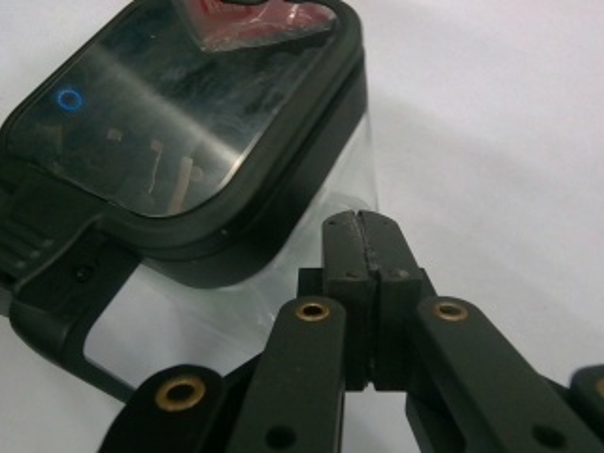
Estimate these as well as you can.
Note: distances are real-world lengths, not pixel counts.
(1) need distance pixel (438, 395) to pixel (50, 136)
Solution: Looks like 0.11 meters.
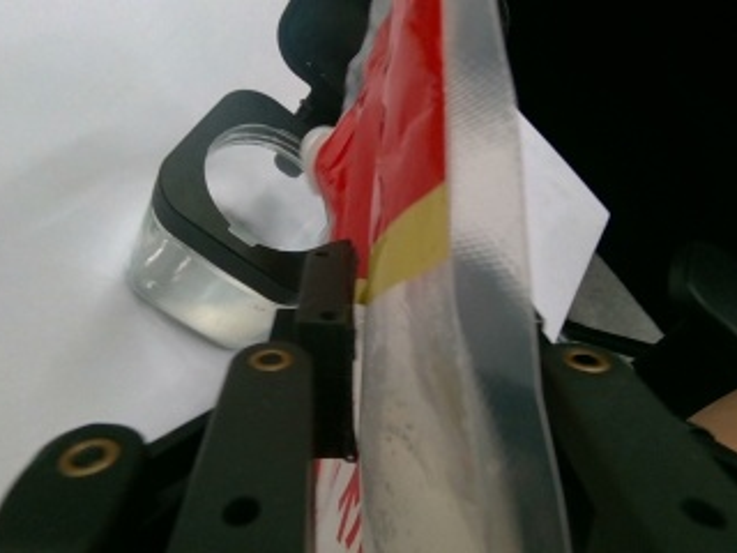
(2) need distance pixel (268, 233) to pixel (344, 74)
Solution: Looks like 0.11 meters.
